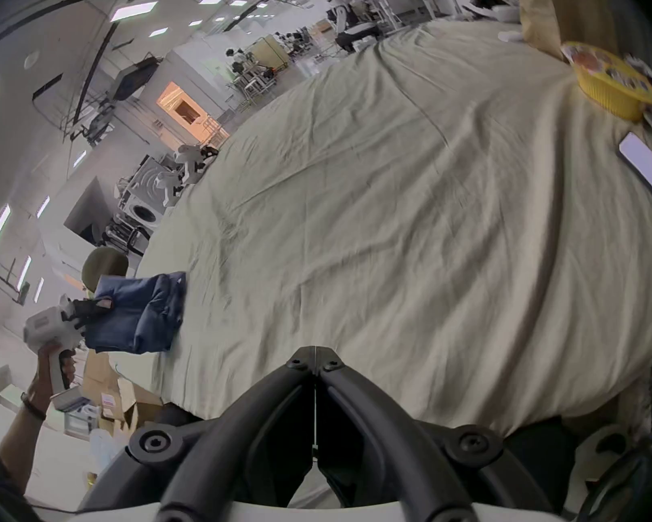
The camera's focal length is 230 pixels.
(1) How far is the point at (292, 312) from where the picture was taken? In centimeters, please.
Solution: 22.8 centimeters.
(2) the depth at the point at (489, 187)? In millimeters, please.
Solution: 171 millimeters.
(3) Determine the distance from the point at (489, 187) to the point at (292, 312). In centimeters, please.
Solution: 22.7 centimeters.
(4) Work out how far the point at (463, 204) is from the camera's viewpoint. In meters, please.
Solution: 0.181 meters.
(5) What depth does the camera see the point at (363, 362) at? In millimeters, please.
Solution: 166 millimeters.
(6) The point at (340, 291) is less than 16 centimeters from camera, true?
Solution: No.
